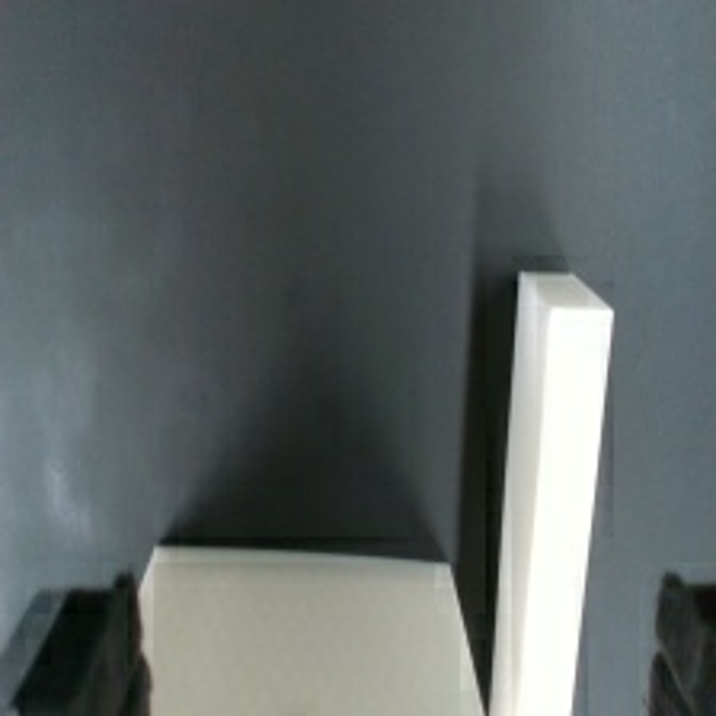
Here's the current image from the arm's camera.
* **the spot at pixel (417, 321) depth estimate:** 19.3 centimetres
* **the spot at pixel (698, 580) camera distance:** 22.0 centimetres
* **camera depth of the spot at pixel (417, 279):** 19.0 centimetres
* **camera range to the spot at pixel (375, 350):** 19.4 centimetres
